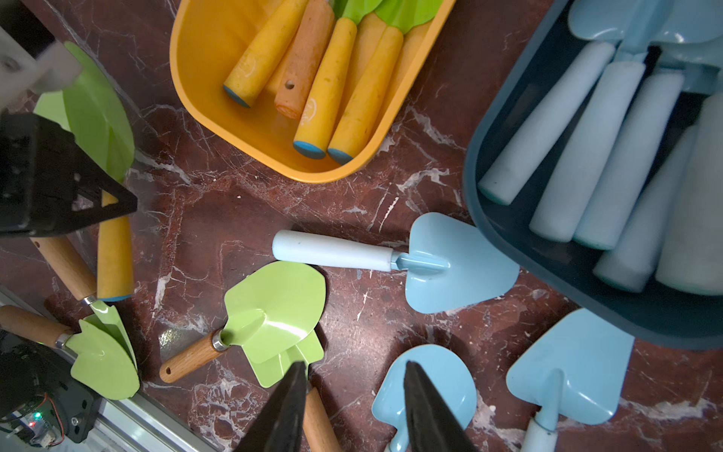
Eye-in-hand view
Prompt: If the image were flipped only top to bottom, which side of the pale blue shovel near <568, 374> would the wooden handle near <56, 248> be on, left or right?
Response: left

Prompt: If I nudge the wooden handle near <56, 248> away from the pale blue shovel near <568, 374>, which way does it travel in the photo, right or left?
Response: left

